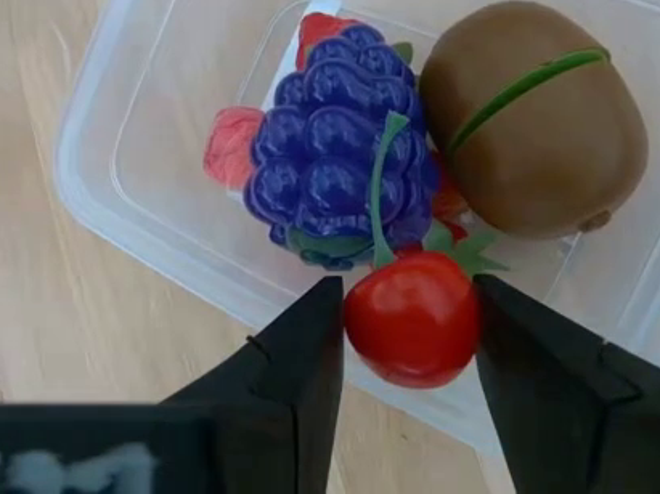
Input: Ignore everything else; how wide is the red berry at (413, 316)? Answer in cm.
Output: 2.5
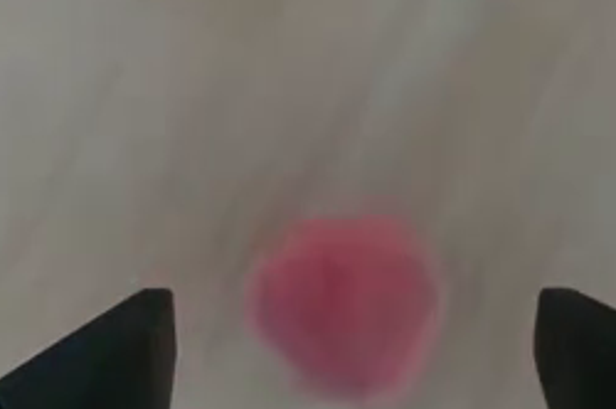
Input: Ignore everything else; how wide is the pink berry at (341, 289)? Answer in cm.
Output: 3.4
